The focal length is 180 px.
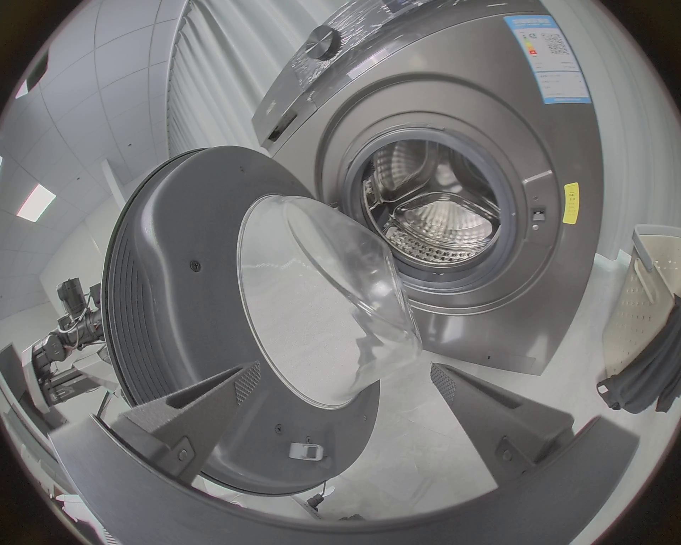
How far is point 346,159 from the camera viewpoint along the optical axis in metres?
0.307

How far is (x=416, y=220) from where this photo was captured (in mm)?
586

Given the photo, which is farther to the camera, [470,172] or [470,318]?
[470,172]

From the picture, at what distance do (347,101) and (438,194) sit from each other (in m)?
0.405

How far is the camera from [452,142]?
0.187 meters

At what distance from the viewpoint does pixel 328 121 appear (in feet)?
0.859

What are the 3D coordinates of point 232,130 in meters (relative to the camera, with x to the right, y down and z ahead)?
(-0.844, -1.109, 1.092)

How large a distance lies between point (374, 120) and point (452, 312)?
1.339 ft

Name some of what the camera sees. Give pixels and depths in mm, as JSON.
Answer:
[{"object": "drum", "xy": [425, 205], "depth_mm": 551}]

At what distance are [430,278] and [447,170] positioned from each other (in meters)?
0.317

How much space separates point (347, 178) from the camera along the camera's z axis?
12.98 inches

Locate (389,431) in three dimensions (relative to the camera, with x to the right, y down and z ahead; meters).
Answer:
(0.138, 0.455, 0.415)

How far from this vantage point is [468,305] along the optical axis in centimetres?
33.4

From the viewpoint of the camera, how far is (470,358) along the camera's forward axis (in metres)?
0.432

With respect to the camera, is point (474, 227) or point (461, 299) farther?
point (474, 227)

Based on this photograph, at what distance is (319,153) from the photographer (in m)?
0.326

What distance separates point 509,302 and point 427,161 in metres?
0.423

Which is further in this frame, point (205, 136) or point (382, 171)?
point (205, 136)
